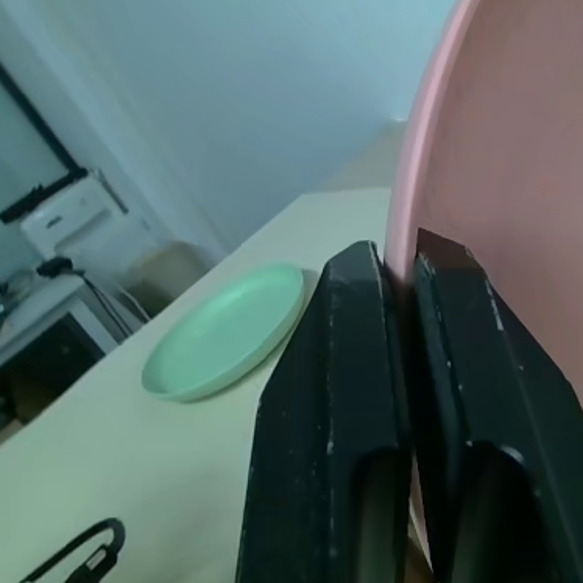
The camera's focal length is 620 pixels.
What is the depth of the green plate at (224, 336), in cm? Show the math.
True size: about 19.2 cm
Opposite edges: (152, 393), (302, 277)
Size in pixels = sqrt((302 - 152)^2 + (393 - 277)^2) = 190 px
Depth = focal length * true size / size in pixels = 620 * 19.2 / 190 = 62.7 cm
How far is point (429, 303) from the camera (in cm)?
7.4
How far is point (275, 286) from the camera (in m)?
0.69
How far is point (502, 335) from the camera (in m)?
0.07
